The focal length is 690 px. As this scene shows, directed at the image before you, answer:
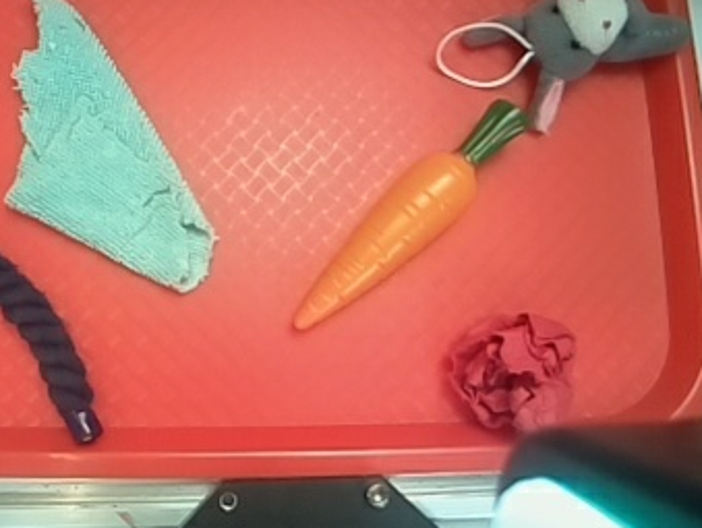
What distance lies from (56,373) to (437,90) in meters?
0.203

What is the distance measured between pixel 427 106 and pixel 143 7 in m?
0.133

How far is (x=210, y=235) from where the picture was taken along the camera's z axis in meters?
0.282

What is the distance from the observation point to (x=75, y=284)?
0.904 feet

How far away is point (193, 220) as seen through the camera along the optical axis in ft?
0.917

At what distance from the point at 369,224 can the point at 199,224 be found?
0.070 m

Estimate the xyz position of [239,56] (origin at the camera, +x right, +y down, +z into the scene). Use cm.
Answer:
(-4.8, -9.1, 29.5)

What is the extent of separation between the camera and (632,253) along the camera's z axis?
316mm

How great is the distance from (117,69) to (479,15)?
0.164 meters

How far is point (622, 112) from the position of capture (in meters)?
0.322

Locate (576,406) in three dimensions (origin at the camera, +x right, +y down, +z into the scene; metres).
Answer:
(0.096, 0.061, 0.304)

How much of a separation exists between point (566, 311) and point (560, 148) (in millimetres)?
72

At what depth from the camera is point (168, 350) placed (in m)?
0.279

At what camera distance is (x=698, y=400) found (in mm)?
302

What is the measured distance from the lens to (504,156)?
310mm

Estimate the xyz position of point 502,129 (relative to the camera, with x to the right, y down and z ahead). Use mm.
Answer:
(65, -58, 303)

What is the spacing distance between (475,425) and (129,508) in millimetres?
147

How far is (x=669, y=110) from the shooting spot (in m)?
0.317
